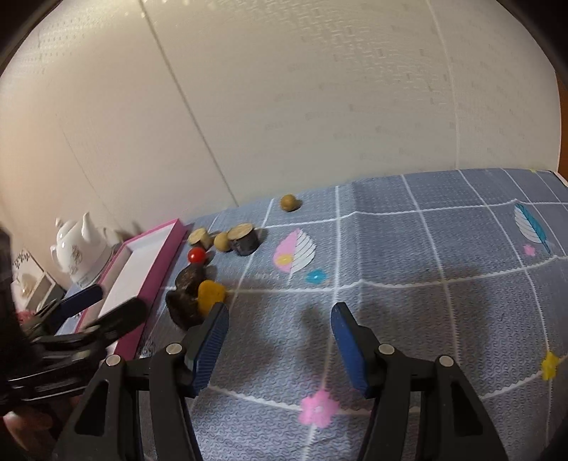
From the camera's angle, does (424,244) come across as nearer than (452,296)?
No

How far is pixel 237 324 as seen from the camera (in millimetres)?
200

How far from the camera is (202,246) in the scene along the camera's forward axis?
308mm

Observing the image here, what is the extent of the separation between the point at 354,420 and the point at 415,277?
130 mm

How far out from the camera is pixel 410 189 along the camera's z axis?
255 mm

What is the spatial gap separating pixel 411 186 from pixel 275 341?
0.27 metres

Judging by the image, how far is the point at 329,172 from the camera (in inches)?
12.52

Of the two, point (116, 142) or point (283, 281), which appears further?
point (116, 142)

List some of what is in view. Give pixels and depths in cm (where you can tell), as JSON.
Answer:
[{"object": "blue patterned cloth", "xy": [426, 284], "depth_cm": 15.9}, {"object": "white teapot", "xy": [80, 248]}]

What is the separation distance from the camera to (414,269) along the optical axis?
0.17m

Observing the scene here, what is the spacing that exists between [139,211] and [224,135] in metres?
0.31

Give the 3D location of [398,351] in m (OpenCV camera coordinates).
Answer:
(0.046, 0.041, 0.070)

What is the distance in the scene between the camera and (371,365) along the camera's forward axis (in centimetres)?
6.7

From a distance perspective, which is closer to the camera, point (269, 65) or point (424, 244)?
point (424, 244)

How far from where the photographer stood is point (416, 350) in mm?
124

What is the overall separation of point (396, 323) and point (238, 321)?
0.471ft

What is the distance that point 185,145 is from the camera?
324 millimetres

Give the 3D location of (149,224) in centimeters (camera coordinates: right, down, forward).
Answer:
(-32.5, -5.6, 47.5)
